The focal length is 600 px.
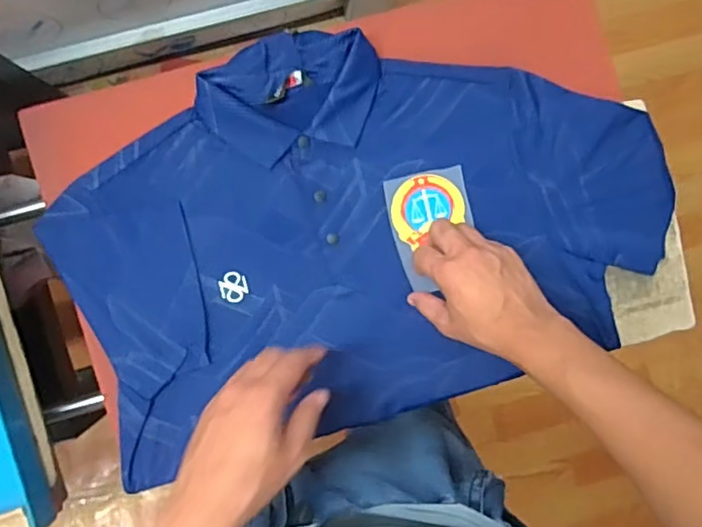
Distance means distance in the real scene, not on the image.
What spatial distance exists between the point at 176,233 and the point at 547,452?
1121mm

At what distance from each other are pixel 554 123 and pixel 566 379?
0.292 m

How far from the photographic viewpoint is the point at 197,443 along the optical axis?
43.7 centimetres

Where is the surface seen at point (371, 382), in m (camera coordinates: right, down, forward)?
(0.021, 0.123, 0.625)

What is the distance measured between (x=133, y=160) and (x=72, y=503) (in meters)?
1.107

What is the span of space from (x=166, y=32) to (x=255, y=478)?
1090 mm

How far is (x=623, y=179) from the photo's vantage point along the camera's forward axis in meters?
0.627

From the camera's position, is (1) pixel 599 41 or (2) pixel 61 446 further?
(2) pixel 61 446

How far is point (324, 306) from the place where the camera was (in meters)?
0.626

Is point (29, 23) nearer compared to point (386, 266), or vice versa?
point (386, 266)

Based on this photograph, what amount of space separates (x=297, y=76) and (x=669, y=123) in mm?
1218

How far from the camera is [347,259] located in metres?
0.624

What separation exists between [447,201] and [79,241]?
1.226 feet

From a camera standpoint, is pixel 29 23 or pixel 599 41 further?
pixel 29 23

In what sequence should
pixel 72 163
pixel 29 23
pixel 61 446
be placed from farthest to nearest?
pixel 61 446 > pixel 29 23 > pixel 72 163

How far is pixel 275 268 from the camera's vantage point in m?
0.623

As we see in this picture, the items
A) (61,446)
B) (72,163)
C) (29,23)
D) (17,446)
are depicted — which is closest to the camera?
(17,446)

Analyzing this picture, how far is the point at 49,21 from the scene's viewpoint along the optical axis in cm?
111.0

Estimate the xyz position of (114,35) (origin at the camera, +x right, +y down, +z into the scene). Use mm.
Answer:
(-467, -450, 1187)

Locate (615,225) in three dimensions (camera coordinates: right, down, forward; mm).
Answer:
(273, -39, 621)

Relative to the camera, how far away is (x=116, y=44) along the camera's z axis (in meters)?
1.194

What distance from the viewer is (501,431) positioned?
1436 mm

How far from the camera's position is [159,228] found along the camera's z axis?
611 millimetres
